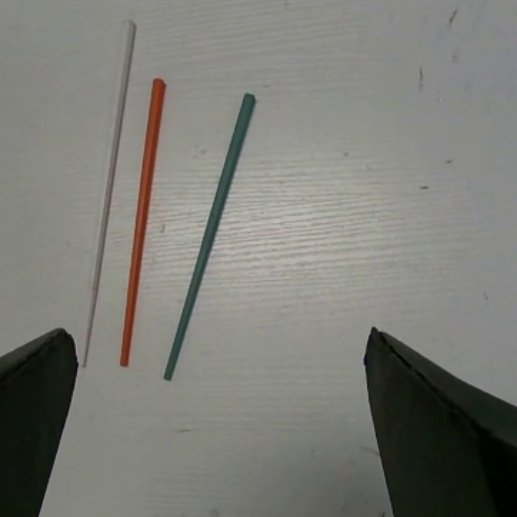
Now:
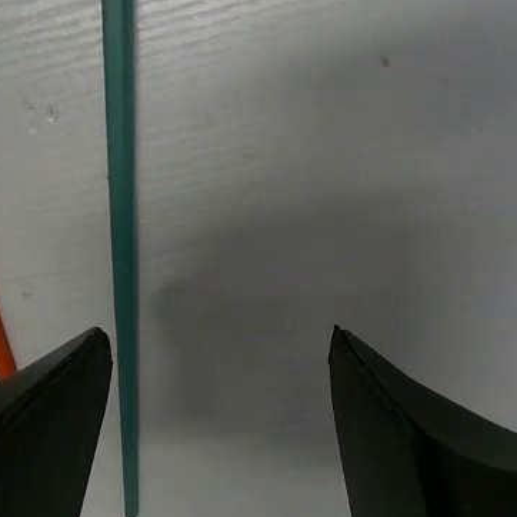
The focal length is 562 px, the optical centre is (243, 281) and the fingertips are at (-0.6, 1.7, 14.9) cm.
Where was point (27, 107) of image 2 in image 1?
[194, 148]
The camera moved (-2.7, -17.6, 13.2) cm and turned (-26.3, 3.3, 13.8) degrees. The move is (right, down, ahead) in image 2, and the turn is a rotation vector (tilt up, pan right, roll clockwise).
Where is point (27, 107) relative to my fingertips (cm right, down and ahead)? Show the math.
Match in image 1: (194, 148)
Lens distortion: small
With the camera's turn undone = (194, 148) rotated by (26.3, -3.3, -13.8) degrees = (69, -157)
Disparity in y = -157 - 107 = -264 px
Pixels from centre = -157 - 281 = -438 px
Depth = (focal length · move down - pixels from centre · move ahead) / disparity = (562 · (-17.6) - (-438) · 13.2) / (-264) = (-9891.2 - (-5781.6)) / (-264) = -4109.6 / (-264) = 15.6 cm
Right of the camera = (x - centre x) · depth / focal length = (27 - 243) · 15.6 / 562 = -6.0 cm
Down from the camera = (y - centre y) · depth / focal length = (107 - 281) · 15.6 / 562 = -4.8 cm
Offset = (right, down, depth) - fingertips = (-6.0, -4.8, 15.6) - (-0.6, 1.7, 14.9) = (-5.4, -6.5, 0.7) cm
Would closing now pinch that exact spot? no
